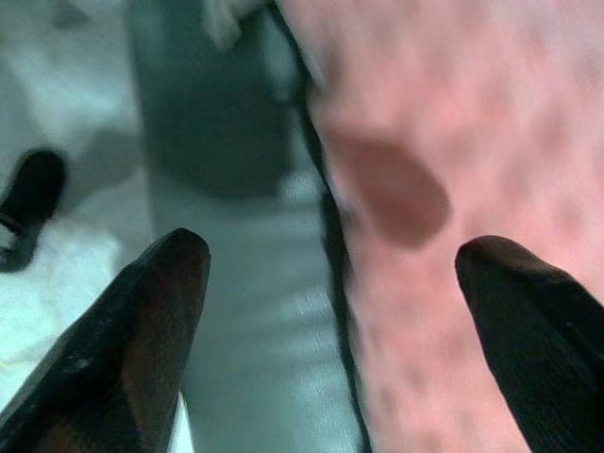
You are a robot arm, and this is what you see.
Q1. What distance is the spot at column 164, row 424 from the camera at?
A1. 0.073 metres.

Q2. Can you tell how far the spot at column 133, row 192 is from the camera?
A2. 0.622 metres.

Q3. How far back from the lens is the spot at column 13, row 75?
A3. 0.596 metres.

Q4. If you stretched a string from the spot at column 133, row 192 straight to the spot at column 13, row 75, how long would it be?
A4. 0.256 metres.

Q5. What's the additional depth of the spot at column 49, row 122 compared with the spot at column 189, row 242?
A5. 0.510 metres.

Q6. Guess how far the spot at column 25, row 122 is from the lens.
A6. 0.601 metres.

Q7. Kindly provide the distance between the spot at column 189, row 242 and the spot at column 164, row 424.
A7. 0.041 metres.

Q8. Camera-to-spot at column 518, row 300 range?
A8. 0.074 metres.

